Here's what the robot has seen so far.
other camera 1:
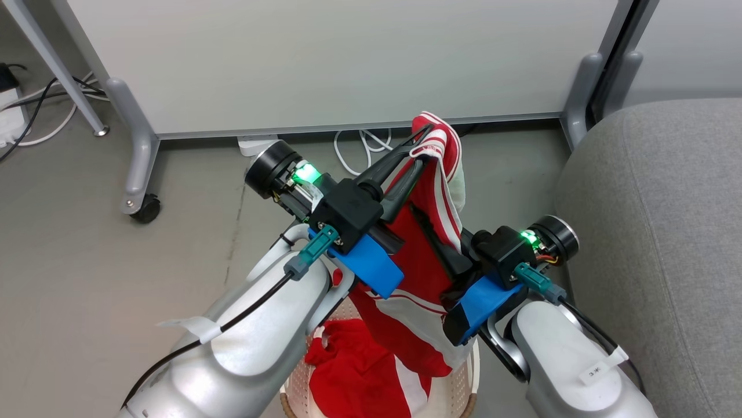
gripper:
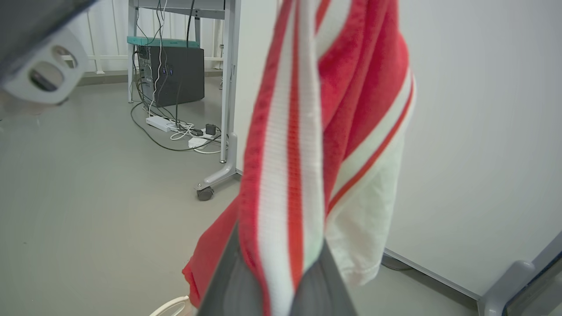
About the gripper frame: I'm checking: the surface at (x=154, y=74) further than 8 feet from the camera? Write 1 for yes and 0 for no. 0
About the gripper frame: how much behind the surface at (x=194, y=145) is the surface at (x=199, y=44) Around 2.1 feet, I think.
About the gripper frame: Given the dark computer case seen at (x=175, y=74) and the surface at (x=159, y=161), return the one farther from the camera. I think the dark computer case seen at (x=175, y=74).
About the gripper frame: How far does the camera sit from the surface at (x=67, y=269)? The camera is 1.8 feet from the surface at (x=67, y=269).
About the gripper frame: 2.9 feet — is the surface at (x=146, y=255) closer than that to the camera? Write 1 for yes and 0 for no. 1
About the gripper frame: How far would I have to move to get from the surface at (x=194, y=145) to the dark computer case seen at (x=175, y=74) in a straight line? Around 2.9 feet, point to point.
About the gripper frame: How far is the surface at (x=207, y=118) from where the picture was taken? The camera is 5.7 feet from the surface at (x=207, y=118).
